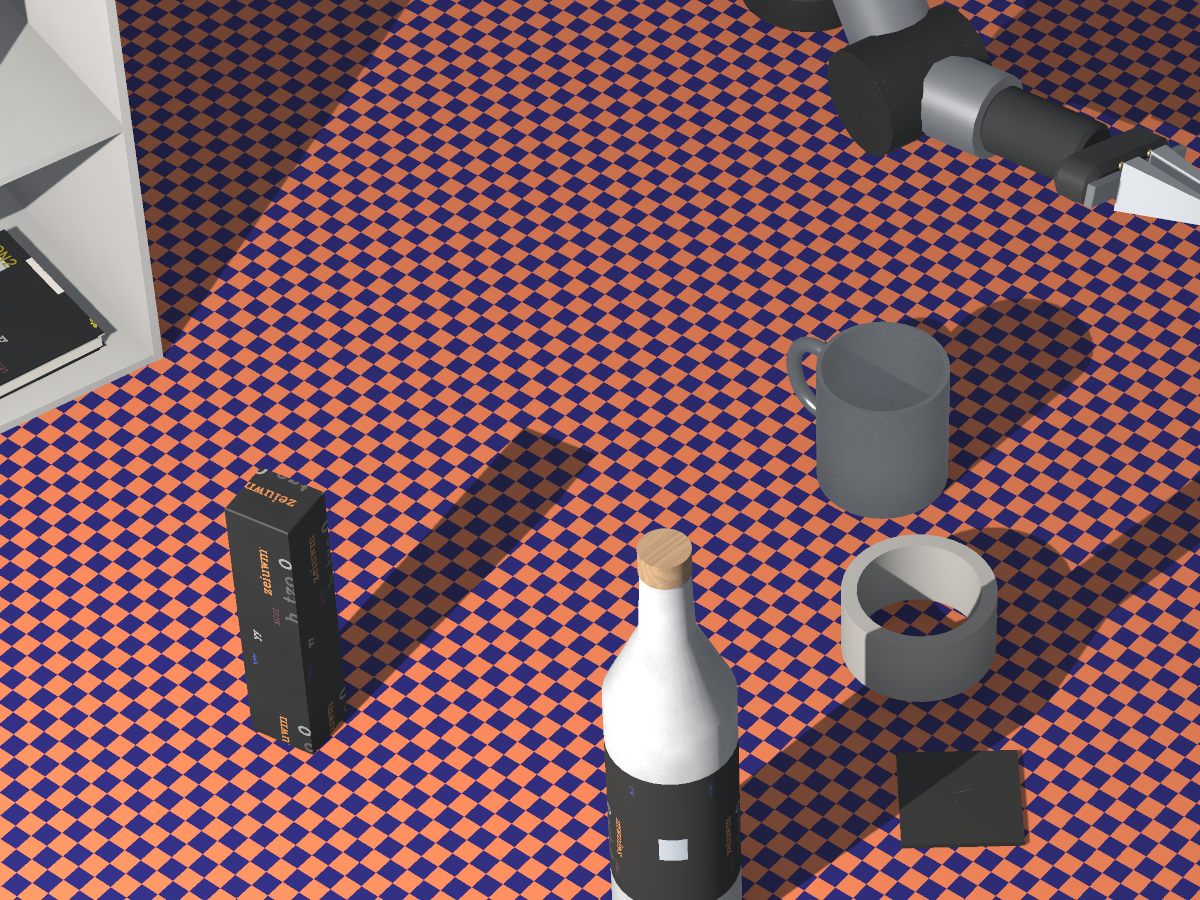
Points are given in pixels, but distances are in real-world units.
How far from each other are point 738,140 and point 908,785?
59.6 centimetres

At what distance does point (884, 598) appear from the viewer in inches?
119.72

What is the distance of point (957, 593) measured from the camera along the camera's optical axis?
119.35 inches

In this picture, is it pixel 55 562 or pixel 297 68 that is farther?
pixel 297 68

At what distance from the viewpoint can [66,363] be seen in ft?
10.550

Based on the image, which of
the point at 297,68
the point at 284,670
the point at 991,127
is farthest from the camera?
the point at 297,68

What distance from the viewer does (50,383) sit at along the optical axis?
3.204m

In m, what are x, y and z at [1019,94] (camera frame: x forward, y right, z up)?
(3.160, 0.269, 0.228)

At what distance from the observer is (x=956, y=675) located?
2979mm

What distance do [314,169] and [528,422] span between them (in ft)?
0.956

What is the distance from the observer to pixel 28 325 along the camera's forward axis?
322.6 cm

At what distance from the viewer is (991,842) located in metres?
2.904

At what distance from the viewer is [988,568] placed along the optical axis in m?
3.000

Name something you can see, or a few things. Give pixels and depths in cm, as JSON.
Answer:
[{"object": "bottle", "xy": [671, 744], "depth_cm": 272.6}, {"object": "tile", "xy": [959, 799], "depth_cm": 292.8}]

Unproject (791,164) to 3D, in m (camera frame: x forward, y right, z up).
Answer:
(3.340, 0.130, 0.194)

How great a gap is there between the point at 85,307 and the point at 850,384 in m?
0.519

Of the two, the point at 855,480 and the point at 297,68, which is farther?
the point at 297,68

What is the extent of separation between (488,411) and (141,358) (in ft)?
0.765
